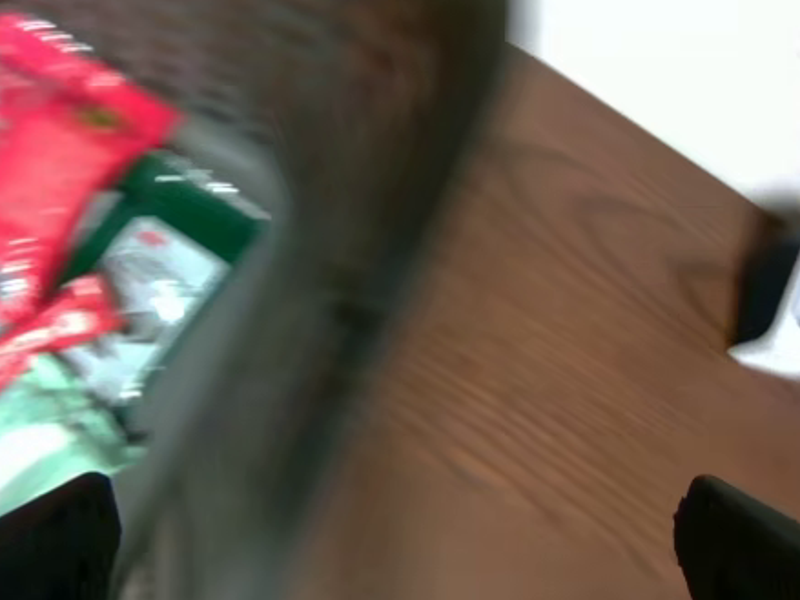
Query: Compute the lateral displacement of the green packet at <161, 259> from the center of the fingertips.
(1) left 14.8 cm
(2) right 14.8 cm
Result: (1) left 14.8 cm
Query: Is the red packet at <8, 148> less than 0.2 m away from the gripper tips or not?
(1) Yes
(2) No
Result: (2) No
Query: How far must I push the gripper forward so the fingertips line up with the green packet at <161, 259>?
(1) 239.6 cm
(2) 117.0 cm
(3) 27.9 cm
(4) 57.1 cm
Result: (3) 27.9 cm
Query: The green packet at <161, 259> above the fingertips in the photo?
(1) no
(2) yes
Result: (2) yes
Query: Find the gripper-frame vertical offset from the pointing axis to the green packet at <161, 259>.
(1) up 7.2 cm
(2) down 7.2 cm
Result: (2) down 7.2 cm
